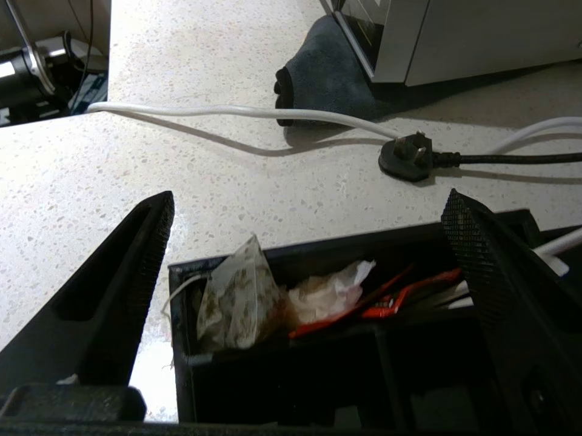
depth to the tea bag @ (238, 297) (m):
0.15
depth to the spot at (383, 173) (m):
0.31
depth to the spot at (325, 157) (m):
0.32
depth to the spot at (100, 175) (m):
0.31
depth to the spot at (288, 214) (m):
0.29
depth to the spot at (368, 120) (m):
0.34
